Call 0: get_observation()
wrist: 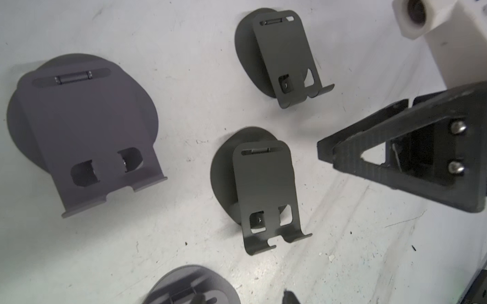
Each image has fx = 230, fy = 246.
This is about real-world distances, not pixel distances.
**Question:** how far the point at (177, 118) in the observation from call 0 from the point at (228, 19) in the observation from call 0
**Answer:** About 103 mm.

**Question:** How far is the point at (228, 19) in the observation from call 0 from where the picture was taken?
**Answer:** About 221 mm.

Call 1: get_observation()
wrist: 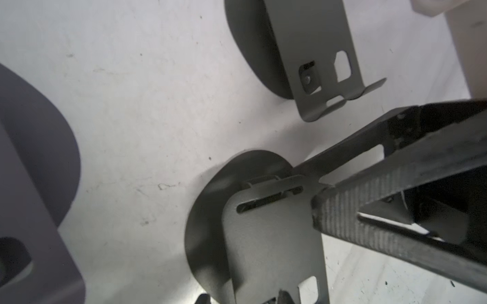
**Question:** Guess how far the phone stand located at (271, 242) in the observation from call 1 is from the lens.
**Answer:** About 111 mm.

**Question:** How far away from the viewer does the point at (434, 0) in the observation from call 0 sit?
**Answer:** About 156 mm.

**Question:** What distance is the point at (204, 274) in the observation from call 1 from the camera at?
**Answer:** About 111 mm.

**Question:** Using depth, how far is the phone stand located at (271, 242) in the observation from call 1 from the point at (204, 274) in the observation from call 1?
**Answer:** About 37 mm.

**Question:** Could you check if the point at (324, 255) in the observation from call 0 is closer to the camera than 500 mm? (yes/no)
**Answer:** Yes.

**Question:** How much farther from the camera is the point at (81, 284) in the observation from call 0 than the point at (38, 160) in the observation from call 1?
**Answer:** 55 mm.

